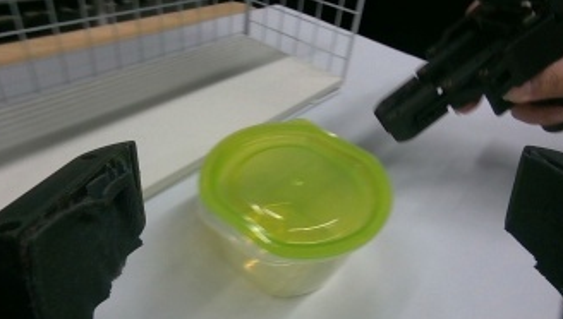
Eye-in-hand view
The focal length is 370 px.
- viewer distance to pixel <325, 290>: 23 cm
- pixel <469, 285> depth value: 24 cm
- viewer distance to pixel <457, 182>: 32 cm
